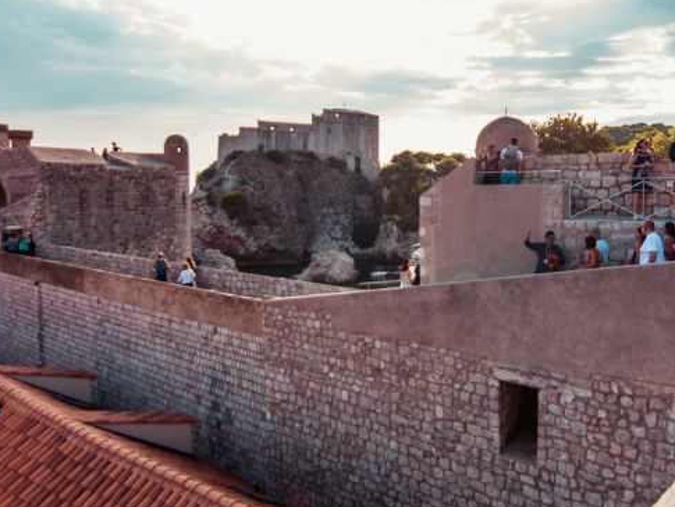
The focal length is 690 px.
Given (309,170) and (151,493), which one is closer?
(151,493)

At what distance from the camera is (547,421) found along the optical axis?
23.8 ft

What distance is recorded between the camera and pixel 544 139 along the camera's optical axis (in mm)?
28692

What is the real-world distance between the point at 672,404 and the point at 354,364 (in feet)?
13.8

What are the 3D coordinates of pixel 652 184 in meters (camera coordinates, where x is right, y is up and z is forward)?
(4.73, 1.03, 9.82)

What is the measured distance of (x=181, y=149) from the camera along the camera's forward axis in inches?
1326

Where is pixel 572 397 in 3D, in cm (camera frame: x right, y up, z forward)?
(250, -153, 708)

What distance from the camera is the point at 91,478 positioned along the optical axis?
818 cm

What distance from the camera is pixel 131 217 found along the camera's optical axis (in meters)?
22.9

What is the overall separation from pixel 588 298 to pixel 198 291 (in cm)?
693

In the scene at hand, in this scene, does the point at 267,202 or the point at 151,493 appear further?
the point at 267,202

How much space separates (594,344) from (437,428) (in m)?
2.39

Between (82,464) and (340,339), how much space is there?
3.36m

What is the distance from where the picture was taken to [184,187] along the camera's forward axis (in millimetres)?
24586

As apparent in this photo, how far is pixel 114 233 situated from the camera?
22568 mm

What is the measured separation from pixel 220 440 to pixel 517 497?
5.52m

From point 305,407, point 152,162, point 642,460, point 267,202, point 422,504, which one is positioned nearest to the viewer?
point 642,460

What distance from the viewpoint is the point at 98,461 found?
8.39 m

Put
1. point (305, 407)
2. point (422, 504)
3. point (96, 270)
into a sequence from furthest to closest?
point (96, 270) → point (305, 407) → point (422, 504)

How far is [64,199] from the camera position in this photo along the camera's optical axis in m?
21.2

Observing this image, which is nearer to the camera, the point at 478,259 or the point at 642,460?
the point at 642,460

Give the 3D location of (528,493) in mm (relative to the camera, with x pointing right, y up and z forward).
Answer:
(2130, -2670, 7508)

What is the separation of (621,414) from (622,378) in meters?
0.37
